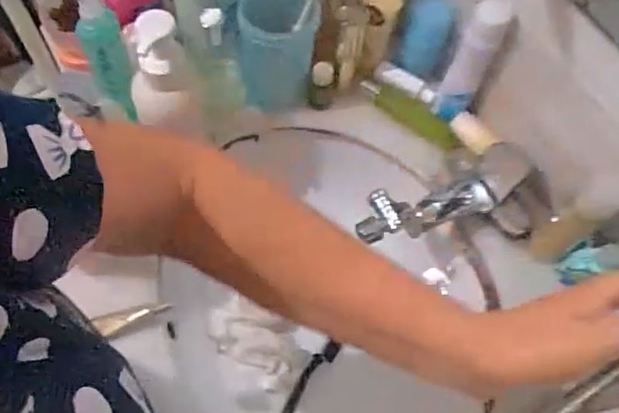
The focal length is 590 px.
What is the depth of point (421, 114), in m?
0.69
